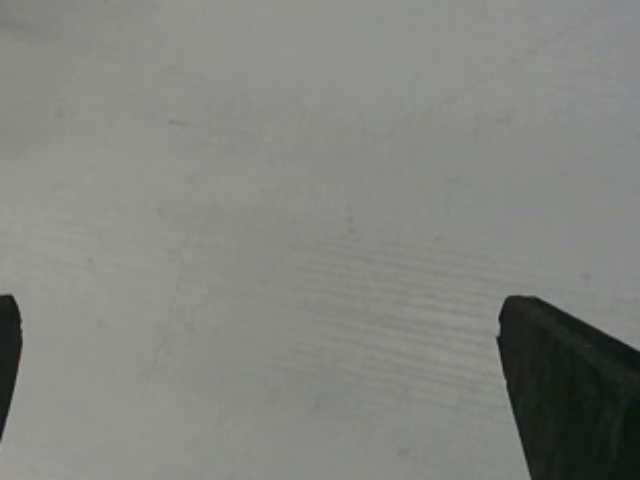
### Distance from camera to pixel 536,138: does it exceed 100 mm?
Yes.

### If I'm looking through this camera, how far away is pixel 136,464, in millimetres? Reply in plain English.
345 mm or so.

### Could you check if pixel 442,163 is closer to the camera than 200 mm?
No.

